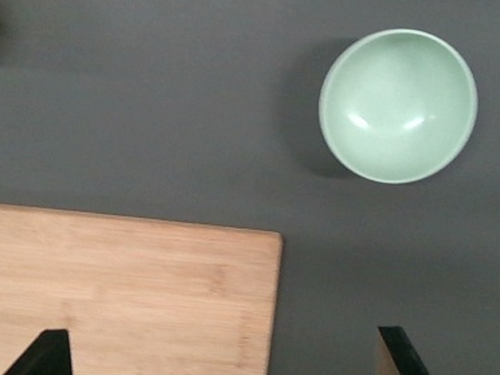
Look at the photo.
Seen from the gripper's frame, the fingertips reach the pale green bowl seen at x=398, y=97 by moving 14.2 cm right, 9.6 cm up and 33.7 cm forward.
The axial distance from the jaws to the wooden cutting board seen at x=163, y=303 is 36.6 cm.
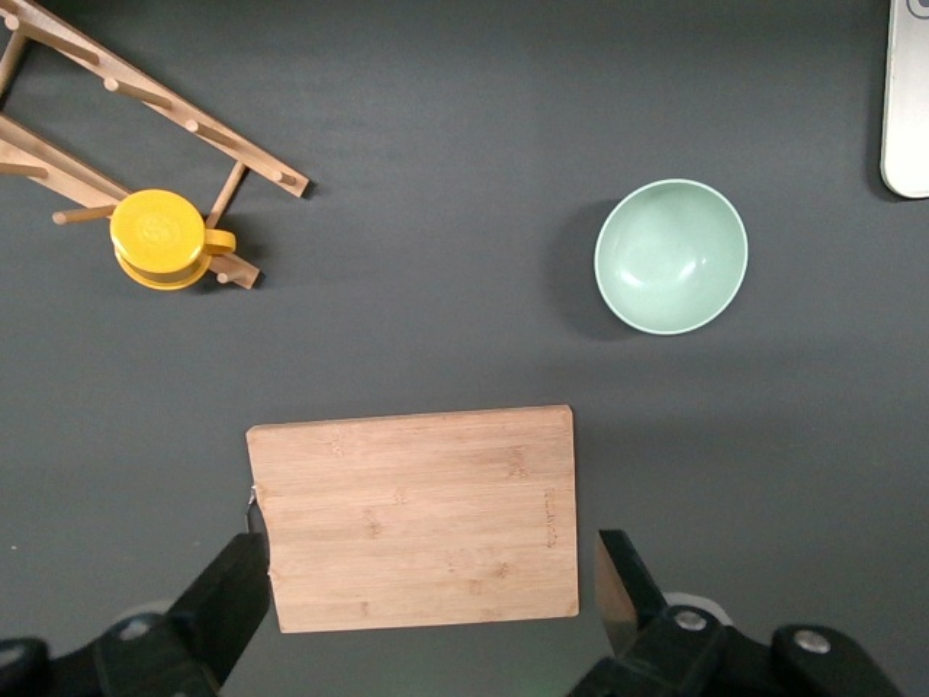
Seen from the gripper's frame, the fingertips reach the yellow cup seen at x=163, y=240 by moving 23.0 cm left, 12.7 cm up and 28.5 cm forward.
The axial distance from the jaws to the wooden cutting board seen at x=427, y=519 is 41.1 cm.
